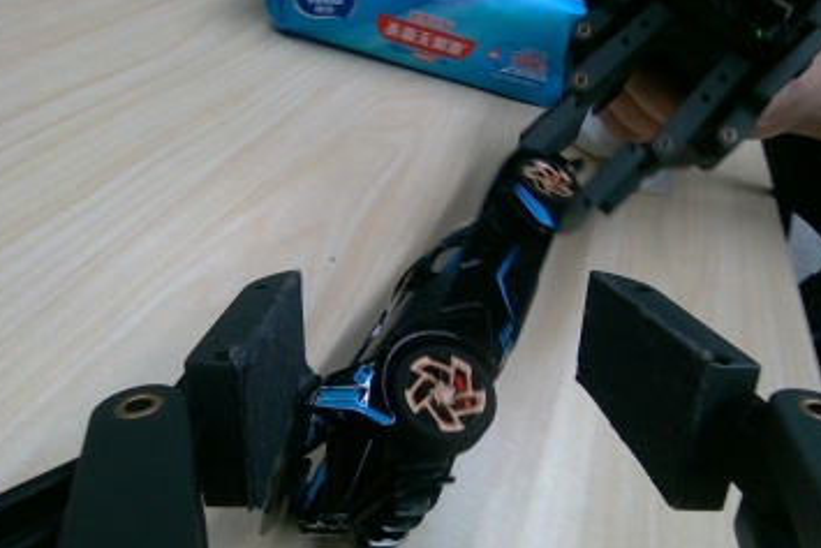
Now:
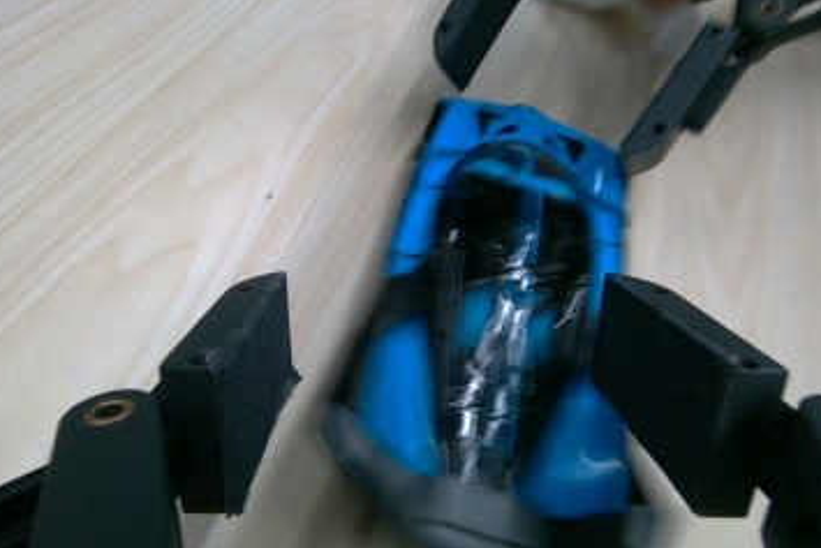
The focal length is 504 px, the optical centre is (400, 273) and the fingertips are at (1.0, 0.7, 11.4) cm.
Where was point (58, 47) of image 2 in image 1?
[151, 103]
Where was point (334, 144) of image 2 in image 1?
[384, 222]
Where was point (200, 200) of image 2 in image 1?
[276, 253]
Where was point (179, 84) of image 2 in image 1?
[255, 151]
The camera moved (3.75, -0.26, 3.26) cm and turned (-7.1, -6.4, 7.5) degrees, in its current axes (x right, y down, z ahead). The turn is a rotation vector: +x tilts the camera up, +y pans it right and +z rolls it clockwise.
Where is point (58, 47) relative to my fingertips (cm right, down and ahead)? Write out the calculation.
Match in image 1: (151, 103)
Lens distortion: small
Corrected for the turn = (151, 103) rotated by (7.1, 6.4, -7.5) degrees = (184, 72)
Parallax in x = 184 - 58 = 126 px
Pixels from centre = 184 - 400 = -216 px
Depth = (focal length * move right - pixels from centre * move ahead) / parallax = (504 * 3.75 - (-216) * 3.26) / 126 = (1890 - (-704.16)) / 126 = 2594.16 / 126 = 20.6 cm
Right of the camera ~ -14.1 cm
Down from the camera ~ -9.4 cm
From the fingertips = (right, down, depth) - fingertips = (-14.1, -9.4, 20.6) - (1.0, 0.7, 11.4) = (-15.1, -10.1, 9.2) cm
If I closed now, would that point be between the fingertips? no
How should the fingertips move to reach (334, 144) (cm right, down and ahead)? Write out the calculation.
Match in image 1: (384, 222)
Lens distortion: small
Corrected for the turn = (384, 222) rotated by (7.1, 6.4, -7.5) degrees = (430, 157)
Parallax in x = 430 - 334 = 96 px
Pixels from centre = 430 - 400 = 30 px
Depth = (focal length * move right - pixels from centre * move ahead) / parallax = (504 * 3.75 - 30 * 3.26) / 96 = (1890 - 97.8) / 96 = 1792.2 / 96 = 18.7 cm
Right of the camera = (x - centre x) * depth / focal length = (334 - 400) * 18.7 / 504 = -2.4 cm
Down from the camera = (y - centre y) * depth / focal length = (144 - 273) * 18.7 / 504 = -4.8 cm
From the fingertips = (right, down, depth) - fingertips = (-2.4, -4.8, 18.7) - (1.0, 0.7, 11.4) = (-3.4, -5.5, 7.3) cm
If I closed now, would that point be between the fingertips? no
